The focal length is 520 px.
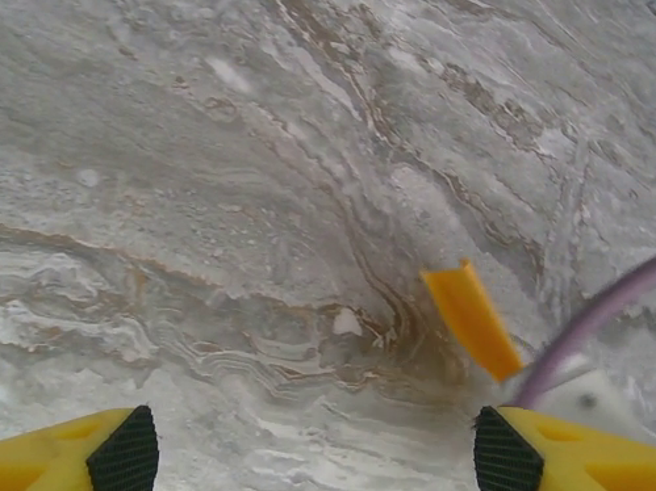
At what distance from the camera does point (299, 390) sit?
12.35 inches

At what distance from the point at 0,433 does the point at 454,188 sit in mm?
339

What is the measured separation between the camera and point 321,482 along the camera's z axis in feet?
1.01

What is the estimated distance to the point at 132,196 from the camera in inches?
11.32

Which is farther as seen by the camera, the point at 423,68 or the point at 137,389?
the point at 423,68

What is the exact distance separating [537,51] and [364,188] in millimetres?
272

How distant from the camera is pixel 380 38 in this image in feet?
1.34

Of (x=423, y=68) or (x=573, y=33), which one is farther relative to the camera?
(x=573, y=33)

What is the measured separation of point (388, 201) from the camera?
1.241 ft

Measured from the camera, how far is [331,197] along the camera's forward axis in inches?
13.95

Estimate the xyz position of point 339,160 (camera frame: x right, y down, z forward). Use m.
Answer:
(0.008, -0.060, 0.364)

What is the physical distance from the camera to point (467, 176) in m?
0.42

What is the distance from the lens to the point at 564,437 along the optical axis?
78 millimetres

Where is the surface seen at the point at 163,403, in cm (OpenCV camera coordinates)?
(-8.8, 8.5, 27.4)

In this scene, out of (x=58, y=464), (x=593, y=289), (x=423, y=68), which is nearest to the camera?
(x=58, y=464)

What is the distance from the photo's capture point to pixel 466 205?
1.365 ft

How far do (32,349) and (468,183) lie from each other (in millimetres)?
330

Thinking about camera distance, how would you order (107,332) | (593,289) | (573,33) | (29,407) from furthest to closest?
(573,33), (593,289), (107,332), (29,407)

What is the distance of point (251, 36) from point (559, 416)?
29.2cm

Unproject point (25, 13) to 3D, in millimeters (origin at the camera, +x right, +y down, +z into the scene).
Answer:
(-169, -130, 278)

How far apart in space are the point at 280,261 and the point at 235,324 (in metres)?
0.05

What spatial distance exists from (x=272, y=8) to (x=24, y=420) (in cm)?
30.0

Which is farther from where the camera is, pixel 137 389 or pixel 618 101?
pixel 618 101
